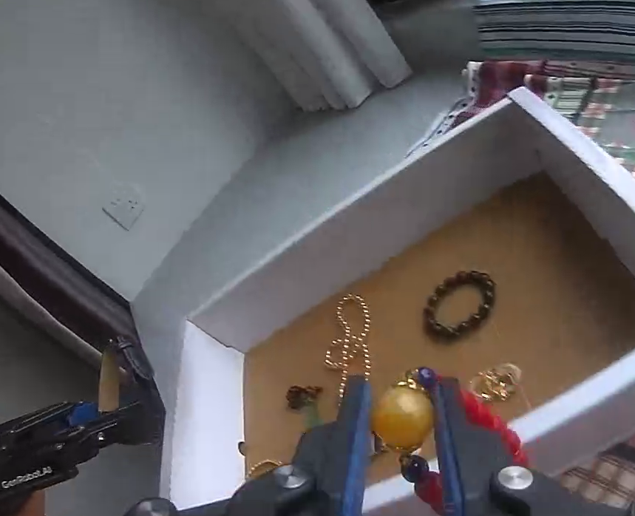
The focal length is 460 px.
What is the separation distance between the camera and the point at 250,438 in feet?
1.653

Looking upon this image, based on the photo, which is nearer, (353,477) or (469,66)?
(353,477)

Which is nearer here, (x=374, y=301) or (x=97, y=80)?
(x=374, y=301)

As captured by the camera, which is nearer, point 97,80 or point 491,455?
point 491,455

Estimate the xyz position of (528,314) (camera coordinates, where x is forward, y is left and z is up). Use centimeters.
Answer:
(36.5, -18.4, -5.0)

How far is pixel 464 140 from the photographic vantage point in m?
0.433

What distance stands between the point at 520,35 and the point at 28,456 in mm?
730

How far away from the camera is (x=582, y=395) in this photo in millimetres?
206

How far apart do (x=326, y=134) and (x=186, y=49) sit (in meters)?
0.420

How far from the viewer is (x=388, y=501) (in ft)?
0.805

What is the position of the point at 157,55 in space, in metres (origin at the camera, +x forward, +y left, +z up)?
(0.949, 0.392, 0.468)

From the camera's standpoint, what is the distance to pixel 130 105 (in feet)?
3.151

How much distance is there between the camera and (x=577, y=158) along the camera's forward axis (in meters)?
0.310

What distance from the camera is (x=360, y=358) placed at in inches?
18.37

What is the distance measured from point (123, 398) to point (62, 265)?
0.792 m

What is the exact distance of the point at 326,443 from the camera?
0.316ft

